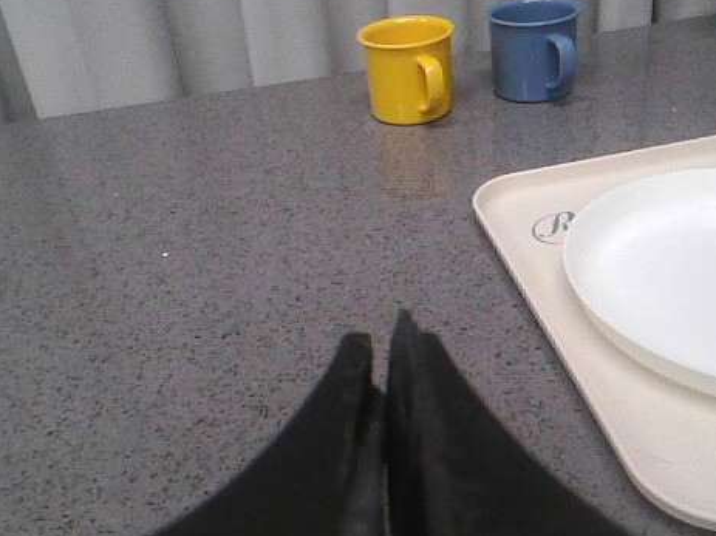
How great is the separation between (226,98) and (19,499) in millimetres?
456

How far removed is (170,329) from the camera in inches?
16.12

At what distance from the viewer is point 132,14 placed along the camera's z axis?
0.67m

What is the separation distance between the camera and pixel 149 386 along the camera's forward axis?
37.4 centimetres

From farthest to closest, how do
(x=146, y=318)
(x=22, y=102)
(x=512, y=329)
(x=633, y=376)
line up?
(x=22, y=102)
(x=146, y=318)
(x=512, y=329)
(x=633, y=376)

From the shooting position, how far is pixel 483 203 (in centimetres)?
46.5

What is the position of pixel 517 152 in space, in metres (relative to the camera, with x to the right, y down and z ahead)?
(0.115, -0.084, 0.539)

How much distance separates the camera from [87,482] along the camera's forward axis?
12.95 inches

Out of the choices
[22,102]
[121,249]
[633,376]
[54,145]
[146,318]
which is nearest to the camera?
[633,376]

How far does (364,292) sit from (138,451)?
0.14 metres

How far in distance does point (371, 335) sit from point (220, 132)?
1.041 feet

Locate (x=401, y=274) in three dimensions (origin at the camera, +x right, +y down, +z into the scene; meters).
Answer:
(0.024, 0.003, 0.425)

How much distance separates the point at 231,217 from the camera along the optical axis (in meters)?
0.51

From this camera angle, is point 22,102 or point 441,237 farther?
point 22,102

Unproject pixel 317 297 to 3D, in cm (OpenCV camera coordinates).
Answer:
(-2.2, 1.6, 41.7)

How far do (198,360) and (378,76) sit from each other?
0.990 feet

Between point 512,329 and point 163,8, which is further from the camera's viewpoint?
point 163,8

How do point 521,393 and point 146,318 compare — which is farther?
point 146,318

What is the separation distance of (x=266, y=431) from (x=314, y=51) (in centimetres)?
46.2

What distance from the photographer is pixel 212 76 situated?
0.72m

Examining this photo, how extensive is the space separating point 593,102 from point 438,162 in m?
0.15

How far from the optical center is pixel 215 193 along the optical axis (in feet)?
1.77

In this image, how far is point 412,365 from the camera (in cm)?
10.7
